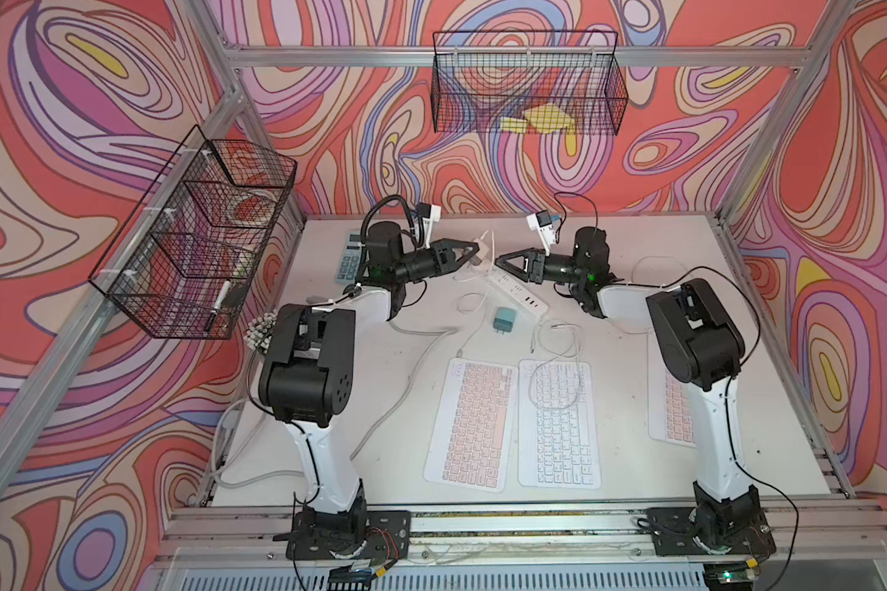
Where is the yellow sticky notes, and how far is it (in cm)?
(545, 118), 93.3 cm
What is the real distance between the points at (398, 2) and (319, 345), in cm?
67.1
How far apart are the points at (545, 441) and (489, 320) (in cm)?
28.7
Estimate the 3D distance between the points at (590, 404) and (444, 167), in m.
0.669
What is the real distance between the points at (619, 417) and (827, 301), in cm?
47.7
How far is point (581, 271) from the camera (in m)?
0.860
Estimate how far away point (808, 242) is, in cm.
94.3
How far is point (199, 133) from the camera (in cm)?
81.1
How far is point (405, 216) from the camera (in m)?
0.851
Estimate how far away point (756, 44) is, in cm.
92.0
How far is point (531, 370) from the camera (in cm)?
93.6
